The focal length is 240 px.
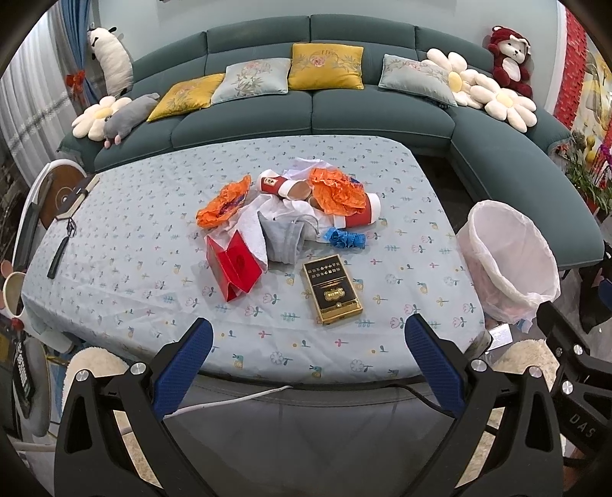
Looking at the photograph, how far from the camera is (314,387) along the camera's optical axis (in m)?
0.263

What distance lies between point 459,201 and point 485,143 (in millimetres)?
406

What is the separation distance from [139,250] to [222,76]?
4.263 feet

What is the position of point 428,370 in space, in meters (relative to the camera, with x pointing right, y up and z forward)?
(0.052, -0.052, 0.081)

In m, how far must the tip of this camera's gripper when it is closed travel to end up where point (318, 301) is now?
0.175

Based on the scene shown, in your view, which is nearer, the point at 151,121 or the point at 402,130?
the point at 402,130

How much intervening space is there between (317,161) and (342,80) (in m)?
0.906

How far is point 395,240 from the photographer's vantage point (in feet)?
1.223

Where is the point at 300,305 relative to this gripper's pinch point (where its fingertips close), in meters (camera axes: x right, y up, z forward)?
(-0.008, -0.042, 0.182)

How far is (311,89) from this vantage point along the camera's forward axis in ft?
3.478

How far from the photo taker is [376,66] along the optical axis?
42.63 inches

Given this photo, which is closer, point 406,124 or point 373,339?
point 373,339

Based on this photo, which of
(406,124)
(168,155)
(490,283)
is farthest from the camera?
(406,124)

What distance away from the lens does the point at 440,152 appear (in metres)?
0.997

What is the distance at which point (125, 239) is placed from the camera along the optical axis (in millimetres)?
412

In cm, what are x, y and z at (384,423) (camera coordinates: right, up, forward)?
(8.9, -19.9, 20.3)

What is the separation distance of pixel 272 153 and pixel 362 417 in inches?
22.86

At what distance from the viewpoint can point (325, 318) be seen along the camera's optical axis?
286mm

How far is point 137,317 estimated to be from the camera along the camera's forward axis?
0.300 meters

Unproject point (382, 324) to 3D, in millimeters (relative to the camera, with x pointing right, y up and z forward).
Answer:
(99, -99, 288)

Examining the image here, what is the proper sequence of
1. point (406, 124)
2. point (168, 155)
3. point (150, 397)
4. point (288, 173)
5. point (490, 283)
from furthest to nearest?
1. point (406, 124)
2. point (168, 155)
3. point (288, 173)
4. point (490, 283)
5. point (150, 397)

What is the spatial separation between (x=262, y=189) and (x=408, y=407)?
0.415m

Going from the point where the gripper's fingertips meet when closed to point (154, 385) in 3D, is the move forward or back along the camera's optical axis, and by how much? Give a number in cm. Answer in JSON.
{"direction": "back", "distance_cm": 7.1}

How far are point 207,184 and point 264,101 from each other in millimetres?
733

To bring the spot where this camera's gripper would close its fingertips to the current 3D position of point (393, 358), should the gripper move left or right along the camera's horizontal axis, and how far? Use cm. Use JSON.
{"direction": "right", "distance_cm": 10.8}

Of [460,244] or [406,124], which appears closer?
[460,244]

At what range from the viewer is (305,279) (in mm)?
337
